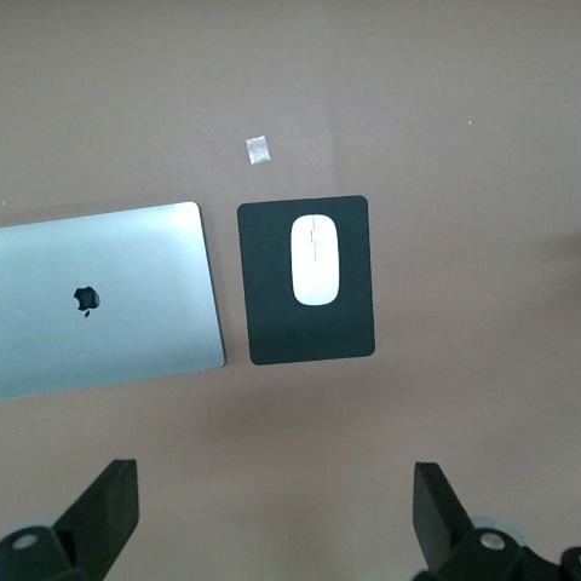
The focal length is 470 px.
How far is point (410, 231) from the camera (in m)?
0.596
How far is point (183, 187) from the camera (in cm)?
57.2
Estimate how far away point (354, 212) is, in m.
0.587
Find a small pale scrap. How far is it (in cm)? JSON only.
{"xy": [258, 144], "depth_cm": 56.9}
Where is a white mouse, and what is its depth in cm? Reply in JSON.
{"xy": [315, 233], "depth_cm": 58.8}
